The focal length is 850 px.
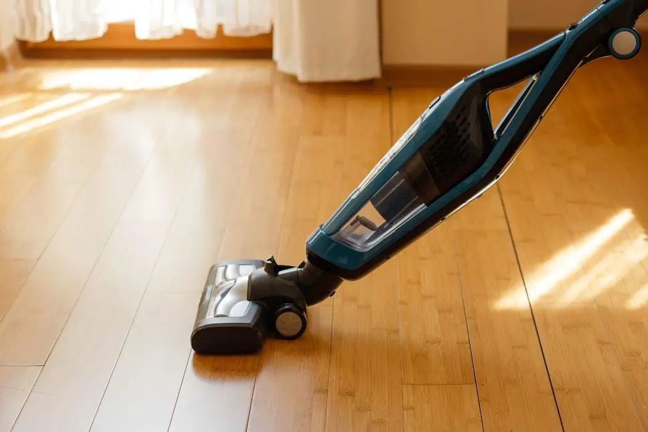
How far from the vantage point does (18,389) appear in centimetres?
157

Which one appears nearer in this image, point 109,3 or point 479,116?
point 479,116

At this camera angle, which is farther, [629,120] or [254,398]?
[629,120]

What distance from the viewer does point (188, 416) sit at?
1.49 m

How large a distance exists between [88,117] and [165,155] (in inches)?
18.0

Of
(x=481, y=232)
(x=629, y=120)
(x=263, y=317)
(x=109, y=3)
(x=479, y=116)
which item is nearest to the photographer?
(x=479, y=116)

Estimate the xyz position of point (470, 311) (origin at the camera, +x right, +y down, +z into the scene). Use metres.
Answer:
(0.31, 0.20, 1.78)

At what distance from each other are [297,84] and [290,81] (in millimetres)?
39

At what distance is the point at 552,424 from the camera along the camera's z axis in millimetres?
1450

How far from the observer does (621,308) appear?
5.79ft

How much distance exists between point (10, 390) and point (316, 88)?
1.84 meters

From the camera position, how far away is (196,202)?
7.50 ft

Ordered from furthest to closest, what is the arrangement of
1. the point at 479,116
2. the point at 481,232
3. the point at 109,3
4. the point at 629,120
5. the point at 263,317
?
the point at 109,3, the point at 629,120, the point at 481,232, the point at 263,317, the point at 479,116

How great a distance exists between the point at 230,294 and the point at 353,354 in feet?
0.89

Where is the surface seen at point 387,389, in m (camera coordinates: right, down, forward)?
(0.12, 0.32, 1.55)

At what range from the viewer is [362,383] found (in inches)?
61.8

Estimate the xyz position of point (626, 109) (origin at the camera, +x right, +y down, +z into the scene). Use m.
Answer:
(1.00, -0.35, 2.84)

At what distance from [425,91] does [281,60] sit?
55 centimetres

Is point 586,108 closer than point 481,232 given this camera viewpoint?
No

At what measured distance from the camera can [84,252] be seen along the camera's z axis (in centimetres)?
204

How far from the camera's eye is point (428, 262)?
197 cm

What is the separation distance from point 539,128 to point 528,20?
3.32ft

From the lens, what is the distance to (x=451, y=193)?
4.75 ft
